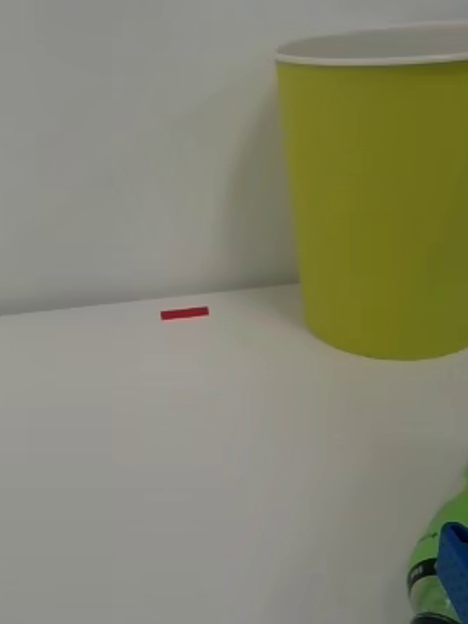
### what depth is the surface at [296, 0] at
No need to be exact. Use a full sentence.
The surface at [296, 0] appears at a camera distance of 60 cm.

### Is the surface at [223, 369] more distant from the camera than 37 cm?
yes

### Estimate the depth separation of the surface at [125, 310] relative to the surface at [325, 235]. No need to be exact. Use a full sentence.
The camera's distance to the surface at [125, 310] is greater than its distance to the surface at [325, 235] by 15 cm.

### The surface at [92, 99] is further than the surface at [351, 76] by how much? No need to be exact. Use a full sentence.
Relative to the camera, the surface at [92, 99] is deeper than the surface at [351, 76] by 16 cm.

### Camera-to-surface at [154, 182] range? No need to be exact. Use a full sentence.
The surface at [154, 182] sits 65 cm from the camera.

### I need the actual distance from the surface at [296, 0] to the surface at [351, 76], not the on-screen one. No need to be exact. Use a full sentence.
Measured point to point, the surface at [296, 0] and the surface at [351, 76] are 18 cm apart.

